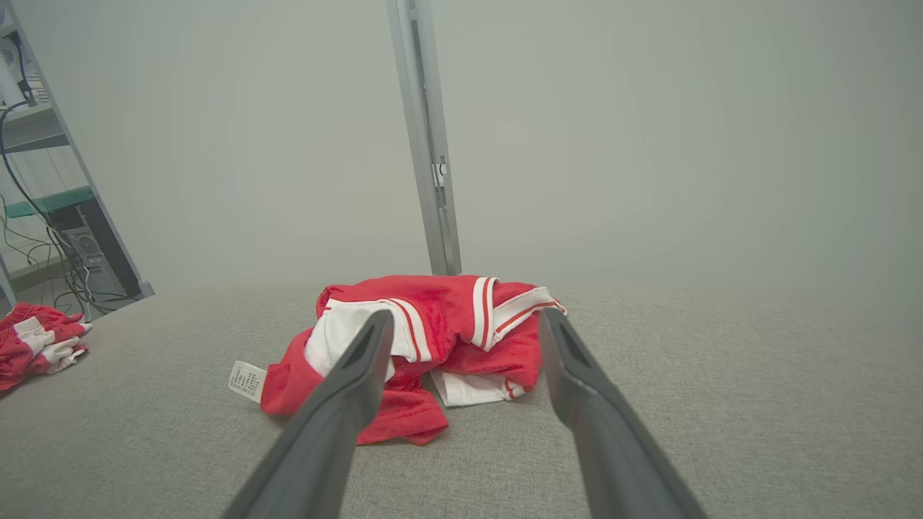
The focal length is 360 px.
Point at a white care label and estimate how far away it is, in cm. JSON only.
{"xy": [248, 377], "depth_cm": 26.5}
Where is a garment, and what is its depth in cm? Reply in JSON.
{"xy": [466, 319], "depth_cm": 25.4}
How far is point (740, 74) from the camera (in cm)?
53.5
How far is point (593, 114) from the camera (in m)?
0.616
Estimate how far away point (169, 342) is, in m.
0.404
